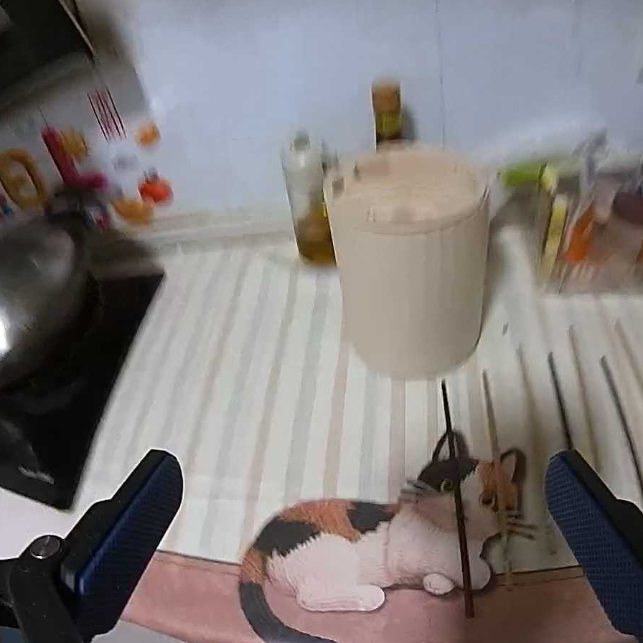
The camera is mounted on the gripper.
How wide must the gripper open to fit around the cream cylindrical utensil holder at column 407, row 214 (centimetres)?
13.3 cm

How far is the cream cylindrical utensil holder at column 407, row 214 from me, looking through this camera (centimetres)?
33.7 cm

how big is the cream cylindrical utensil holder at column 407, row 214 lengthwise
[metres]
0.228 m

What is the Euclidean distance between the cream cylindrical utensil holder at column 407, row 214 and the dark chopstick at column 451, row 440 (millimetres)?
223 mm

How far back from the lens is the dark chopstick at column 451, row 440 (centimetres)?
41.9 cm

